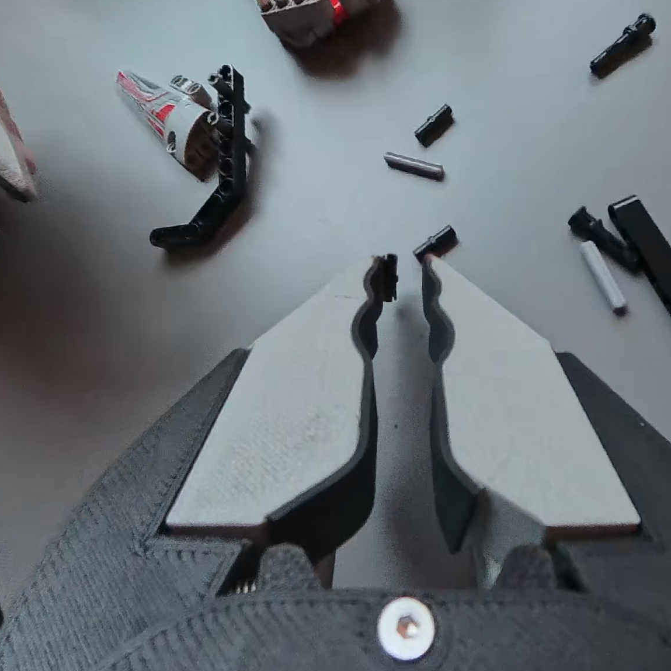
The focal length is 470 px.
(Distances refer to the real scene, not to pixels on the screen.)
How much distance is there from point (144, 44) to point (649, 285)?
261 mm

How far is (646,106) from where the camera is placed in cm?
14.1

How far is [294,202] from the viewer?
18.8cm

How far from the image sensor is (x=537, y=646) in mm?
48

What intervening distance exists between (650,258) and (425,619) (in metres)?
0.121

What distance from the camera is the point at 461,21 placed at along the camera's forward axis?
0.580 feet

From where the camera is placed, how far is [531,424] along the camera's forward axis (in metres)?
0.076

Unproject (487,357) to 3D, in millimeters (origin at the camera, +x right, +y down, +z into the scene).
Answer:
(31, 4, 91)

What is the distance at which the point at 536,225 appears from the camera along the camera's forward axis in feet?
0.484

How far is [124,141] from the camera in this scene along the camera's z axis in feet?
0.770

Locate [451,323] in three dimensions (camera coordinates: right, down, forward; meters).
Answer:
(0.026, -0.003, 0.100)

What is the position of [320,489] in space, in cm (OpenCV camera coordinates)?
(-0.1, 2.2, 7.0)

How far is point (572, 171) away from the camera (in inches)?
5.76

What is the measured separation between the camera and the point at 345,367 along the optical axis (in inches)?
3.63
